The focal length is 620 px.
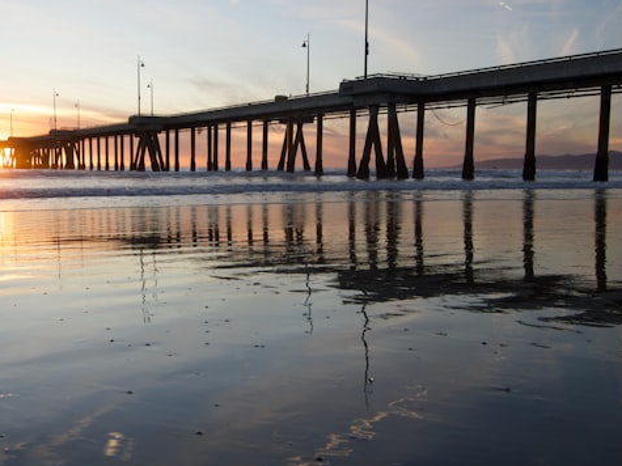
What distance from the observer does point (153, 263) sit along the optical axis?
361 inches

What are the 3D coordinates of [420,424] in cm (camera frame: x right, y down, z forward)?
(58, 103, 342)

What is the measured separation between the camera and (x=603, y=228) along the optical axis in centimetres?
1451

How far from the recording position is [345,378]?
13.6ft

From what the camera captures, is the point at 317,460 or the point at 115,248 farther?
the point at 115,248

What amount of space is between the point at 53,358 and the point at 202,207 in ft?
58.3

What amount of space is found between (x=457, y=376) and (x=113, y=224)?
41.4 ft

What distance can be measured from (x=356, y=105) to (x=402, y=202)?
31982 mm

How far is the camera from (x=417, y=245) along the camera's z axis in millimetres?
11506

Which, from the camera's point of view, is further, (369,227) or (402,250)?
(369,227)

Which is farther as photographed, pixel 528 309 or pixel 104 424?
pixel 528 309

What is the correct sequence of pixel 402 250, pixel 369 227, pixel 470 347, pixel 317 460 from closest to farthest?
pixel 317 460, pixel 470 347, pixel 402 250, pixel 369 227

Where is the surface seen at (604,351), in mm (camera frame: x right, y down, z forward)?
(2192, 895, 4911)

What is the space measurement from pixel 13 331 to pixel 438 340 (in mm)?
3617

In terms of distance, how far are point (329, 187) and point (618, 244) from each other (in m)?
26.2

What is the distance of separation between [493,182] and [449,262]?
4144 cm

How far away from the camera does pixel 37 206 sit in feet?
74.0

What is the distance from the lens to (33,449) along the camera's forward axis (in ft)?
9.72

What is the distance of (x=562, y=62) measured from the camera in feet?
143

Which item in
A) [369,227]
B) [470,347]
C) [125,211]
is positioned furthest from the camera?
[125,211]

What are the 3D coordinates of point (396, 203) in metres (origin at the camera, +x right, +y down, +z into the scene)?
(3.17, -1.12, 24.06)

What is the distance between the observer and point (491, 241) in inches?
477

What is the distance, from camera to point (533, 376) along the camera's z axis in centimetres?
430
